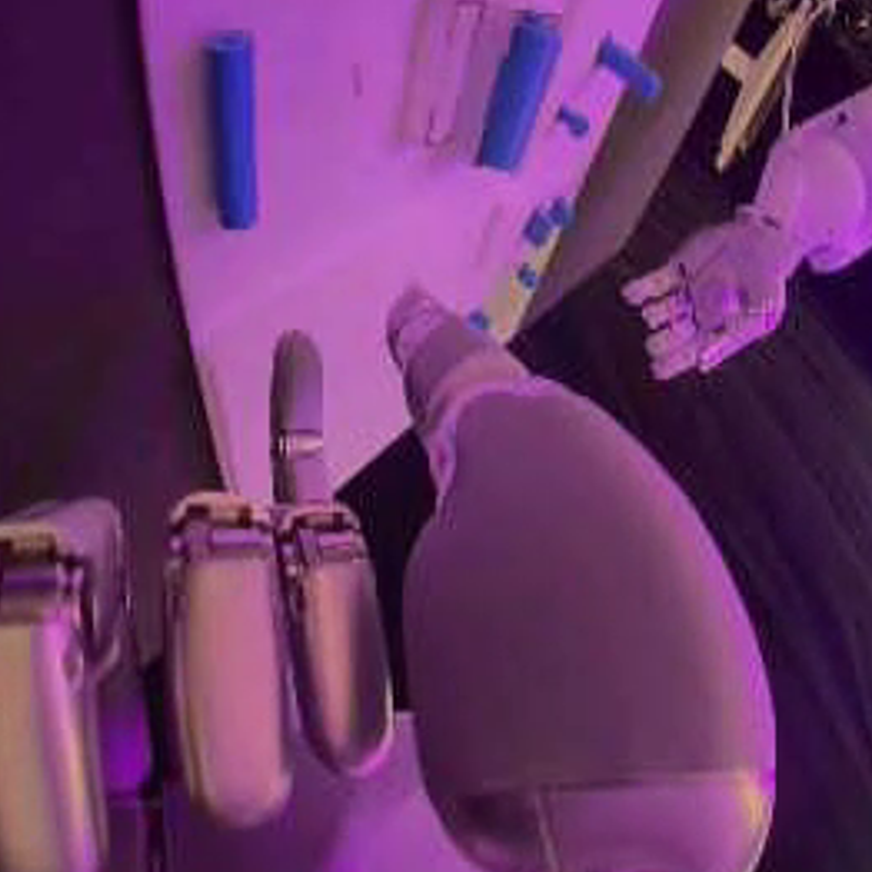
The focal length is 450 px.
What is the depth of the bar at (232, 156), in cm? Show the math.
Physical span: about 5.1 cm
Endpoints: (228, 31), (235, 227)
Apparent span = sqrt((235 - 228)^2 + (227 - 31)^2) = 196 px
Depth = focal length * physical span / apparent span = 450 * 5.1 / 196 = 11.7 cm
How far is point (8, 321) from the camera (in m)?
0.107
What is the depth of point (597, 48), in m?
0.237
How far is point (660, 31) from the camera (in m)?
0.291
